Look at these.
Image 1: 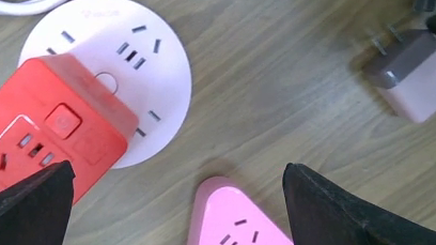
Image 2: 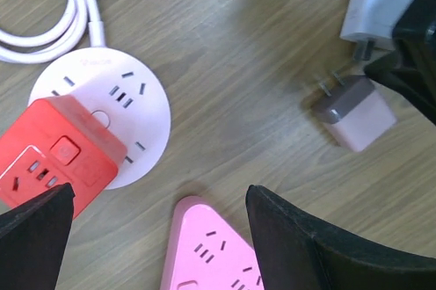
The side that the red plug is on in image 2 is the left.
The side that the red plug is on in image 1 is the left.
